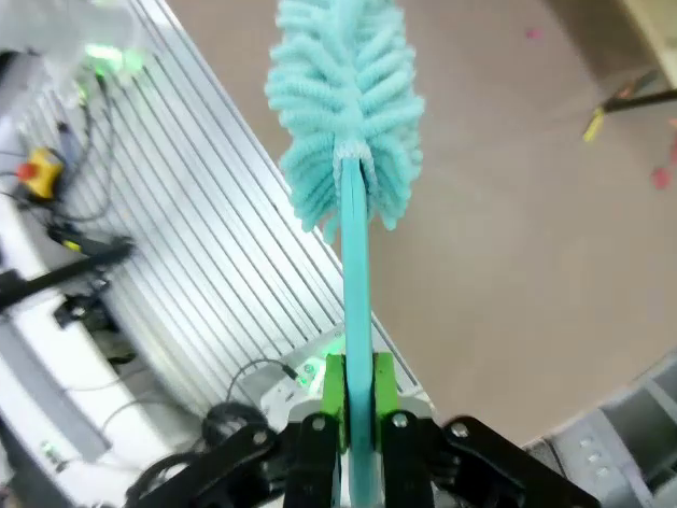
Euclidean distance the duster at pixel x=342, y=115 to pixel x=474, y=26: 14.3 inches
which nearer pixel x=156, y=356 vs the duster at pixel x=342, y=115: the duster at pixel x=342, y=115
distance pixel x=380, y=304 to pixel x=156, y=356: 19.5 inches
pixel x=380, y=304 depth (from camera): 19.5 inches
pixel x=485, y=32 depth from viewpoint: 15.2 inches
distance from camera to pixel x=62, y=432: 27.3 inches
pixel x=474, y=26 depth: 15.2 inches
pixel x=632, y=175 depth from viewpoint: 15.1 inches
